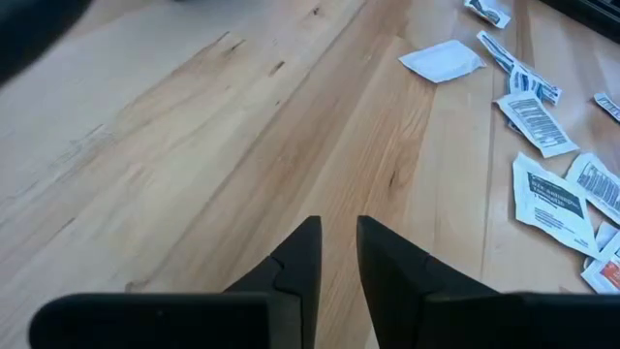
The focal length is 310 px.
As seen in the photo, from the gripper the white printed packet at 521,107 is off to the right.
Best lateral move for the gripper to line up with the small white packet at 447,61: right.
